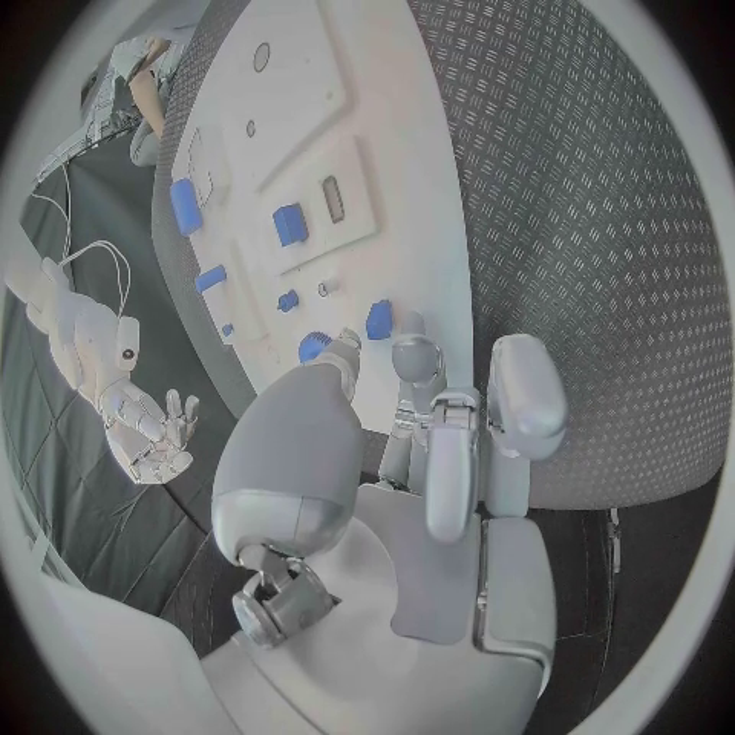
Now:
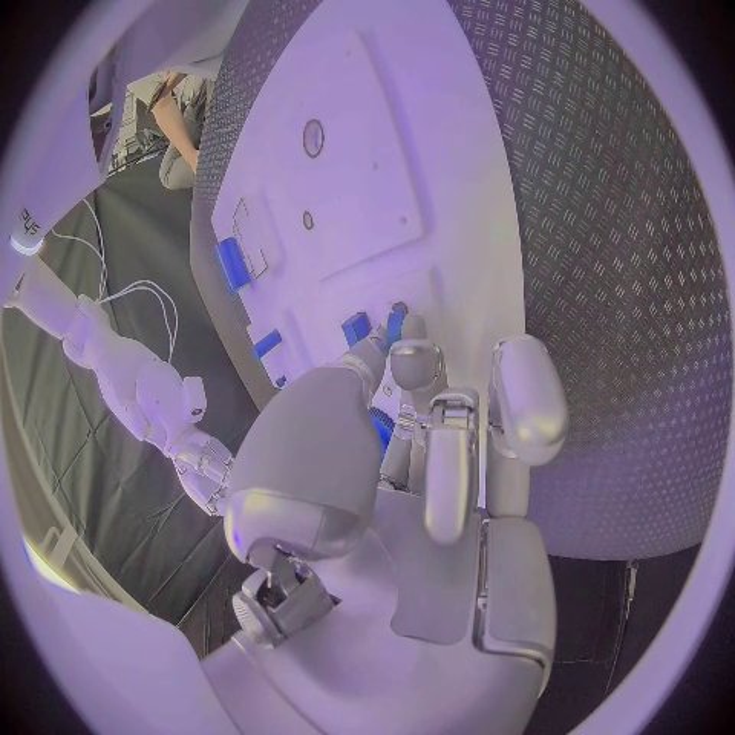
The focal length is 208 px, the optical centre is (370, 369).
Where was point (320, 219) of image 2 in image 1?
[261, 122]
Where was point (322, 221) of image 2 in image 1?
[262, 122]
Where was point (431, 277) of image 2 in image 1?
[356, 142]
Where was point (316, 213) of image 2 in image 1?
[257, 118]
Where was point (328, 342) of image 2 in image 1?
[267, 259]
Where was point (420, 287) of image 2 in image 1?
[345, 153]
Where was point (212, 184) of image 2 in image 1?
[175, 135]
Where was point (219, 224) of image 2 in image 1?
[178, 173]
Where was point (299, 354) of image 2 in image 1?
[242, 287]
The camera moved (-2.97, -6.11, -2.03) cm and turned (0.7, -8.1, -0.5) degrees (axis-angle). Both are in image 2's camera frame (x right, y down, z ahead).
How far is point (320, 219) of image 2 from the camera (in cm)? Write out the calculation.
Same point in image 1: (261, 122)
Lens distortion: too large to triangulate
Estimated depth ~ 13.7 cm
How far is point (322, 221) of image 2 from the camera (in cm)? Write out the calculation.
Same point in image 1: (262, 122)
Lens distortion: too large to triangulate
Estimated depth ~ 13.7 cm
